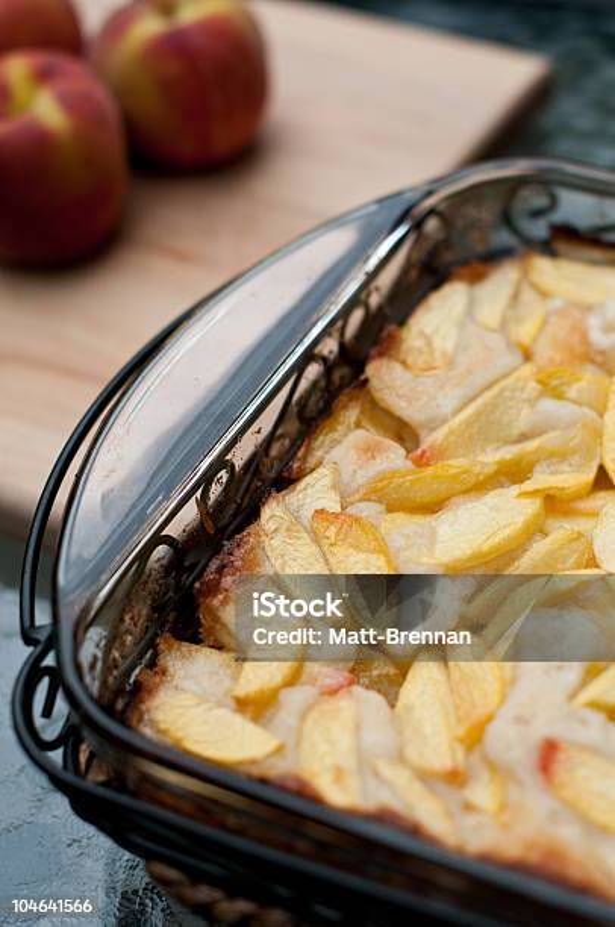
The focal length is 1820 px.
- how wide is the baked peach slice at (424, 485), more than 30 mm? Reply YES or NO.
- NO
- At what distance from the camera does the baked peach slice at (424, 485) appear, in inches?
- I'd say 23 in.
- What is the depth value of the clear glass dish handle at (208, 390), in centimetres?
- Its depth is about 61 cm.
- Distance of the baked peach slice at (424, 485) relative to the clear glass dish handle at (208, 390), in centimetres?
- I get 8 cm.
